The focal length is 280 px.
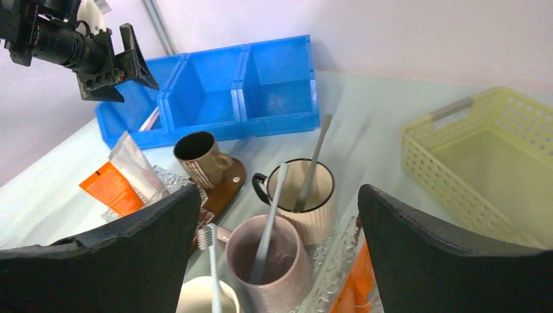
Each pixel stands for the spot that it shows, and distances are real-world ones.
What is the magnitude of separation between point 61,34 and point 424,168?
56.3 centimetres

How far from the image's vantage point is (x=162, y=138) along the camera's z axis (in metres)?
0.592

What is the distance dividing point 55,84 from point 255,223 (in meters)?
0.712

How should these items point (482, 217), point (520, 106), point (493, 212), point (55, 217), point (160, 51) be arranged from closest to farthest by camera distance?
point (493, 212), point (482, 217), point (520, 106), point (55, 217), point (160, 51)

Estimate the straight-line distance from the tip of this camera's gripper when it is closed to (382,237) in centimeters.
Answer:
5.7

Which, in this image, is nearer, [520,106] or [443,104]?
[520,106]

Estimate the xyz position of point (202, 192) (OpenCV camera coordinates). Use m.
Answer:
(-0.110, 0.049, 0.405)

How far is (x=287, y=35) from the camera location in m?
0.761

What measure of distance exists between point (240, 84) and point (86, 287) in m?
0.517

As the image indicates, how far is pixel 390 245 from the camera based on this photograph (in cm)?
10.7

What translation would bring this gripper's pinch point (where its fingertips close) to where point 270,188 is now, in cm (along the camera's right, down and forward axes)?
(-1.0, 2.4, 21.9)

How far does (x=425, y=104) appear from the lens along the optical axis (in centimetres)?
57.4

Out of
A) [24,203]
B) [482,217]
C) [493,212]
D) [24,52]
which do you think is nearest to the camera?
[493,212]

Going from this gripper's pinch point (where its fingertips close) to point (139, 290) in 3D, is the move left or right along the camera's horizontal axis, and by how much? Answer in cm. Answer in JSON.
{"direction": "left", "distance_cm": 4.2}

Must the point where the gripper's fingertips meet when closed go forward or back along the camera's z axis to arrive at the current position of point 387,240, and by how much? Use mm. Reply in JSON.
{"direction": "back", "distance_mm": 41}

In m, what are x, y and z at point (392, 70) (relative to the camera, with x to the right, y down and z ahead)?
(0.283, -0.219, 0.696)

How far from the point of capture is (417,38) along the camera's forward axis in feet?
2.032

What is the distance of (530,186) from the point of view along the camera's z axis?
41.2 centimetres

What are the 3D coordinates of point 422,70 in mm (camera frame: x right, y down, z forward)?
(340, -208, 661)

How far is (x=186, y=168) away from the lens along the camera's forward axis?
0.430 meters

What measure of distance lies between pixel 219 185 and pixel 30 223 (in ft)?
1.262

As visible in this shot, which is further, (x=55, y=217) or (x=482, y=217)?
(x=55, y=217)

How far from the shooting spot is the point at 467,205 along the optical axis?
35.7 cm

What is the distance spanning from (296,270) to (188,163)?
22.1 cm

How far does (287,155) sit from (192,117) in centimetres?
26.7

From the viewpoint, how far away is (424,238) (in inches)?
3.21

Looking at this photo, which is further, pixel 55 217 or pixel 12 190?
pixel 12 190
